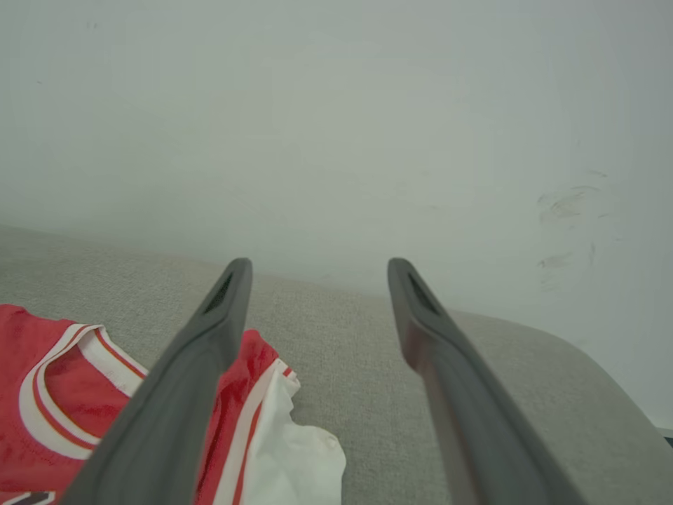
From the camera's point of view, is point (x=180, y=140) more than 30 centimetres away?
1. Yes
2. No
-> 1. Yes
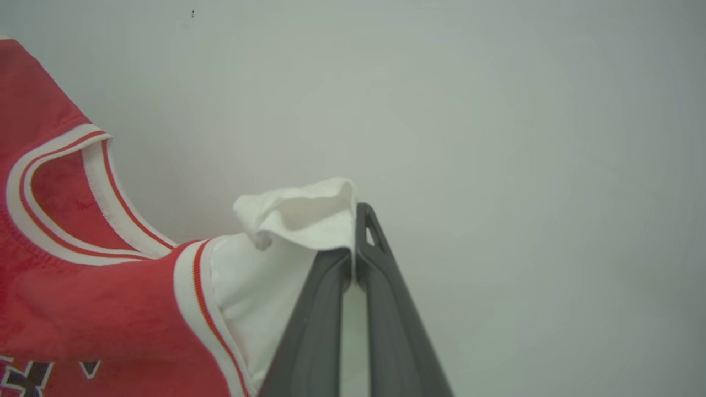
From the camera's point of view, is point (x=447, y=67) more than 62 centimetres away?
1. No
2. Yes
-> 1. No
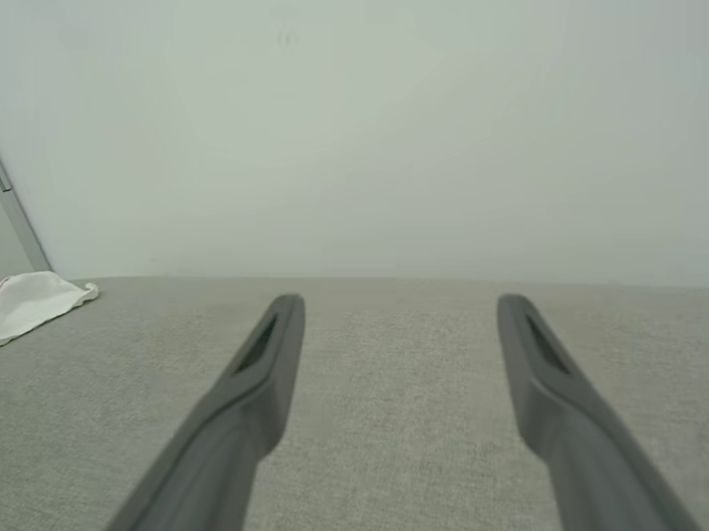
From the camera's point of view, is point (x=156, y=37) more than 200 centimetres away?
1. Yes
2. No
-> 2. No
